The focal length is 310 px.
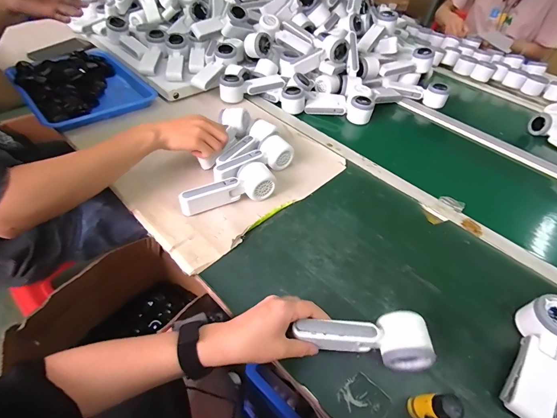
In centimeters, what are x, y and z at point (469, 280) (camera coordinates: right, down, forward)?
(29.4, 11.0, 48.8)

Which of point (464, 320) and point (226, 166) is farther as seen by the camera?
point (226, 166)

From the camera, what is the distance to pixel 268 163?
61.1cm

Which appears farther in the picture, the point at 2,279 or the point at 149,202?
the point at 2,279

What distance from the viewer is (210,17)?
2.982ft

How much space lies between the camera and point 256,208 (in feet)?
1.81

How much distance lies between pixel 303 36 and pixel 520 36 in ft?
3.60

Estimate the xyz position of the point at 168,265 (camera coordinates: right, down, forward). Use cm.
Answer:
(-36.3, 18.5, 100.8)

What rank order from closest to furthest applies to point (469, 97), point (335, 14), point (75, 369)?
point (75, 369) → point (335, 14) → point (469, 97)

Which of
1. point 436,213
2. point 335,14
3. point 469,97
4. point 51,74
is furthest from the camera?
point 469,97

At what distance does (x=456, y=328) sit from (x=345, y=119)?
1.826 ft

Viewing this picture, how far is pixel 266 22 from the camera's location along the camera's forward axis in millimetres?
865

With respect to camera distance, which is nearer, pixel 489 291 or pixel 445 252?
pixel 489 291

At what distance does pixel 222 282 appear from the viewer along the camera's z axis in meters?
0.45

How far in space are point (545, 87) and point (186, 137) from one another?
118.2cm

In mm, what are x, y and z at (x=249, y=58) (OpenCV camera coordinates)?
(-84, -436, 902)

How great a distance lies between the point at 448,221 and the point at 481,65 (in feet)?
2.54

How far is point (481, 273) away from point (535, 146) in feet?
1.97

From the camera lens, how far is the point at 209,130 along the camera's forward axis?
0.55m

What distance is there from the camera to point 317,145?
2.284ft

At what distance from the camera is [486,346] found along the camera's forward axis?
42.4 cm

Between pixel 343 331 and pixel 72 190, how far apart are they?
42.2 centimetres

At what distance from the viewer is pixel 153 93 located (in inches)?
29.30
